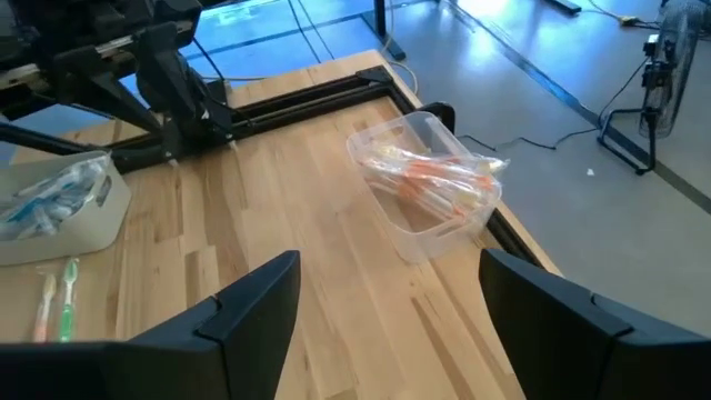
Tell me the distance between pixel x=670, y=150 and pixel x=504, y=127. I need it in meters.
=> I get 0.750 m.
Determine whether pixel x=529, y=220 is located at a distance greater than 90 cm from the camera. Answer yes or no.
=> yes
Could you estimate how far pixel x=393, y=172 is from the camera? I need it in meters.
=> It's about 0.471 m away.
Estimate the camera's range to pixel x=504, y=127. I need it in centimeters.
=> I'd estimate 189.7 cm.
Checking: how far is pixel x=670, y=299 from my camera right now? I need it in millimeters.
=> About 1250 mm from the camera.
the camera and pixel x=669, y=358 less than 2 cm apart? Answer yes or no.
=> no
